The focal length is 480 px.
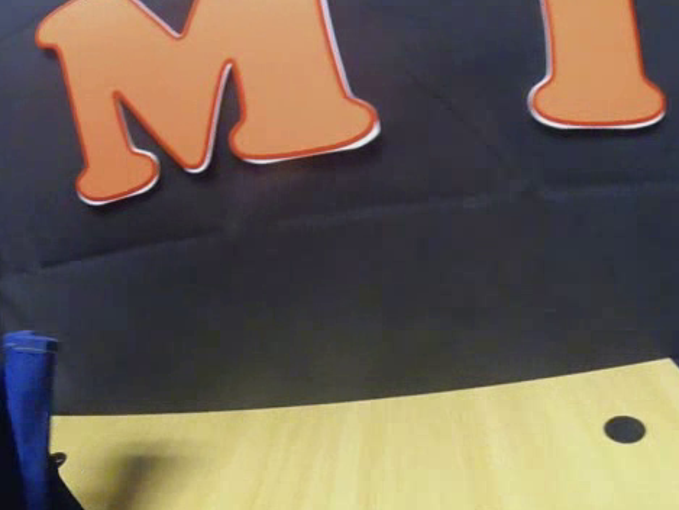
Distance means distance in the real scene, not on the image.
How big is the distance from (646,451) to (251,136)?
619mm

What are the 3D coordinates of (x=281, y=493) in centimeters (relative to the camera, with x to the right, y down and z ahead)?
(-7.2, 31.1, 47.6)

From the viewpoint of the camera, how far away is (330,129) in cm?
49.5

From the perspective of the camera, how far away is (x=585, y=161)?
470 millimetres

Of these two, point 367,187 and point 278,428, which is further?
point 278,428

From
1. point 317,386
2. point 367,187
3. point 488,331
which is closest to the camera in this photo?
point 367,187

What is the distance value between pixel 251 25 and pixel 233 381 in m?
0.551

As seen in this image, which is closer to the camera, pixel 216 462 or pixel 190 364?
pixel 216 462

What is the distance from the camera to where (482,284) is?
55.4 centimetres

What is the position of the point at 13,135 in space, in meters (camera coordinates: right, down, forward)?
(-0.465, -0.219, 0.534)

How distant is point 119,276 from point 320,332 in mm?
299

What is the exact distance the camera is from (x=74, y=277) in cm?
61.8

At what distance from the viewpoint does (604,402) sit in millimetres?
536

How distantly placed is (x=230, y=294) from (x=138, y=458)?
1.062 ft

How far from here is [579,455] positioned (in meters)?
0.443

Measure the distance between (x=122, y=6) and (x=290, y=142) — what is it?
0.306m

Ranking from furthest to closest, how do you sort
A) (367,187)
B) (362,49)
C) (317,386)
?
1. (317,386)
2. (367,187)
3. (362,49)

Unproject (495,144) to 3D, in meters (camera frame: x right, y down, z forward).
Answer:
(0.167, -0.142, 0.479)

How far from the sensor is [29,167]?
55.1cm

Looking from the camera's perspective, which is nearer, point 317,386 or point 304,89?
point 304,89

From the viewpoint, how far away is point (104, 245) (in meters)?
0.589

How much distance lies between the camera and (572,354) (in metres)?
0.595

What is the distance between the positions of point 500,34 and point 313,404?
2.028ft
